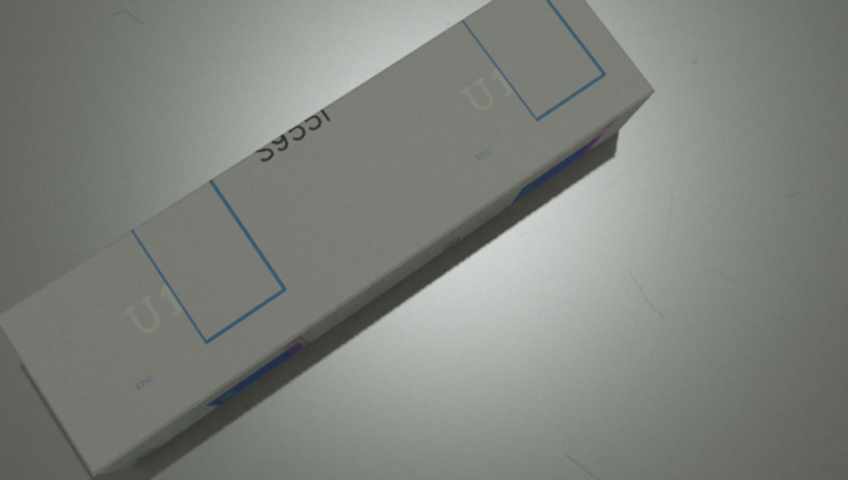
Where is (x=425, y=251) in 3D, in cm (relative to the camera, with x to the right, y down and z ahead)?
(0.0, 0.3, 23.7)

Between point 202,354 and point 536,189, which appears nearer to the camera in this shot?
point 202,354

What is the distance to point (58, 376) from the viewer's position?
218 mm

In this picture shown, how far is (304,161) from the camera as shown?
0.763ft

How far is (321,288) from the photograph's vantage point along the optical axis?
0.226 m

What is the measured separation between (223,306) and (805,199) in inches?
7.51

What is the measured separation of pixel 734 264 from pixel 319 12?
0.160 meters

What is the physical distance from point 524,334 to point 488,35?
0.092m

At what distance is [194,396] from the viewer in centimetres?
21.9

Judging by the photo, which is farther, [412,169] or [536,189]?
[536,189]

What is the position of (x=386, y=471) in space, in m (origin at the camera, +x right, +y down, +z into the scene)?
(-0.011, 0.070, 0.254)

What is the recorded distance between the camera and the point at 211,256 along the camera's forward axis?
8.90 inches

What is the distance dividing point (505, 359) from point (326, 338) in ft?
0.184

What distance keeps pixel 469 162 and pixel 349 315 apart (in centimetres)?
6.2

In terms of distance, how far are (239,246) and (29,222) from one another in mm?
81

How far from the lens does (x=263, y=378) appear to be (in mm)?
256

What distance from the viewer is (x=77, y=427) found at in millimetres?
216

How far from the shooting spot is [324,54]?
27.7 cm

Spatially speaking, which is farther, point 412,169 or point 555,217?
point 555,217

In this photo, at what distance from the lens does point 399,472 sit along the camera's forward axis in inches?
9.99

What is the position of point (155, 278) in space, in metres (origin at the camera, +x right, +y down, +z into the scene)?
(-0.072, 0.010, 0.224)
